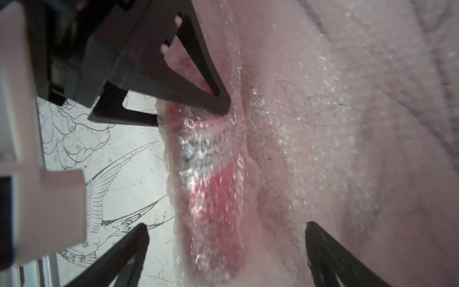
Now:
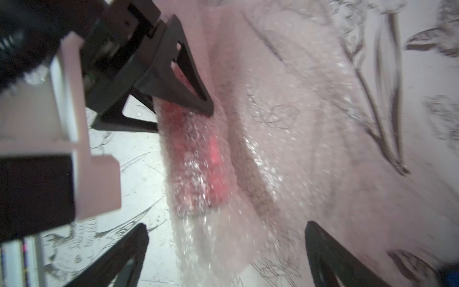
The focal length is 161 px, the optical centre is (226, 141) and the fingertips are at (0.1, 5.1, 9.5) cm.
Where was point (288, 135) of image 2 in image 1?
[326, 133]
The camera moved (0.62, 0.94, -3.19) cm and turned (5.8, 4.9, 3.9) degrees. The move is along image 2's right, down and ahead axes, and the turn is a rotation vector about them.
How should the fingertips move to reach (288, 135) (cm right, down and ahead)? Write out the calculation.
Same point in image 1: (326, 133)
Lens distortion: small
Without the rotation = (326, 133) rotated by (-5.8, -4.9, -3.9) degrees = (307, 143)
Parallax in x = 307 - 288 = 19 px
Pixels from centre = 307 - 226 = 81 px
Depth = (focal length * move right - pixels from centre * move ahead) / parallax = (161 * 0.62 - 81 * (-3.19)) / 19 = (99.82 - (-258.39)) / 19 = 358.21 / 19 = 18.9 cm
Right of the camera = (x - centre x) * depth / focal length = (288 - 226) * 18.9 / 161 = 7.3 cm
Down from the camera = (y - centre y) * depth / focal length = (135 - 141) * 18.9 / 161 = -0.7 cm
Offset = (right, down, depth) - fingertips = (7.3, -0.7, 18.9) - (0.1, 5.1, 9.5) = (7.2, -5.8, 9.4) cm
Would closing now pinch that exact spot? no
